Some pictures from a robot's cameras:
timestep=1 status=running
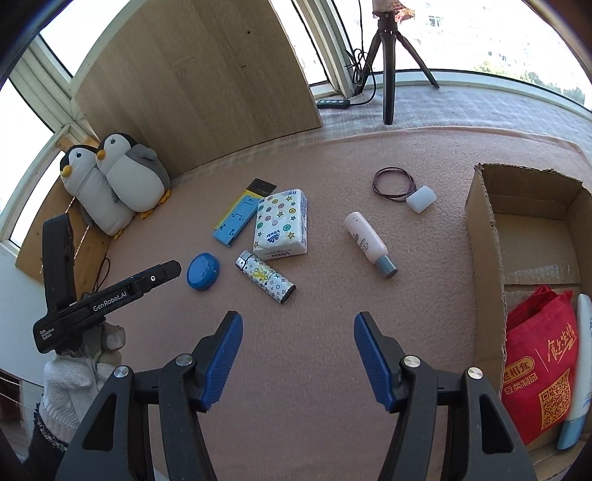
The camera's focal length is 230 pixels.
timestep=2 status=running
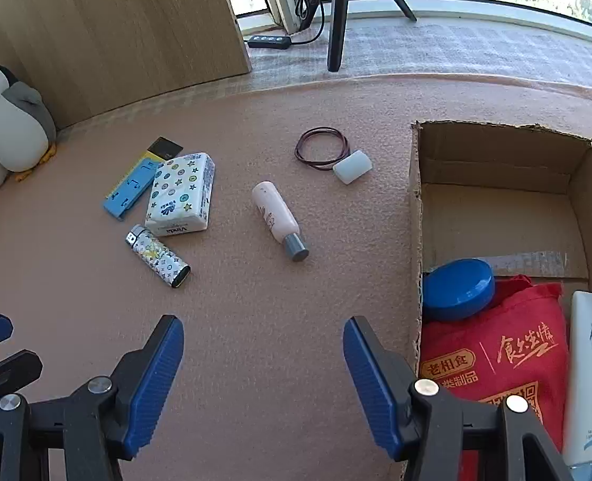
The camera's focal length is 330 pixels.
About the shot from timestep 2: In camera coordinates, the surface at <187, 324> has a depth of 24cm.
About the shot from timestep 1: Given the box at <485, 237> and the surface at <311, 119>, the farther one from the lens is the surface at <311, 119>.
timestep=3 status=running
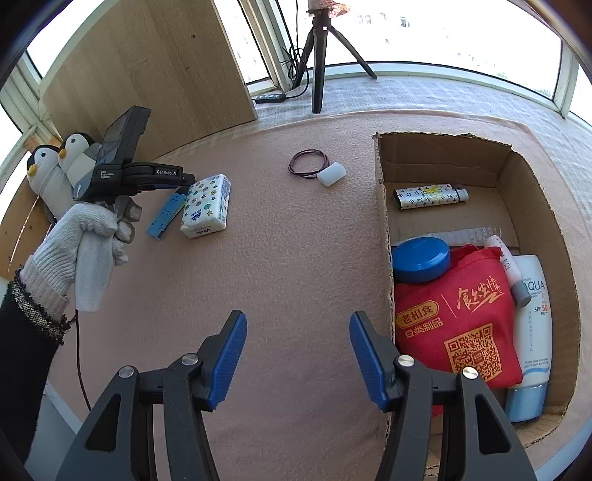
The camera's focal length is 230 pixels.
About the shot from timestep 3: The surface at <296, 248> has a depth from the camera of 22cm.
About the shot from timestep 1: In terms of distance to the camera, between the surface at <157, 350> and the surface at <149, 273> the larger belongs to the surface at <157, 350>.
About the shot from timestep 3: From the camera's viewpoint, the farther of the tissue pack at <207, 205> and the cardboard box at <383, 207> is the tissue pack.
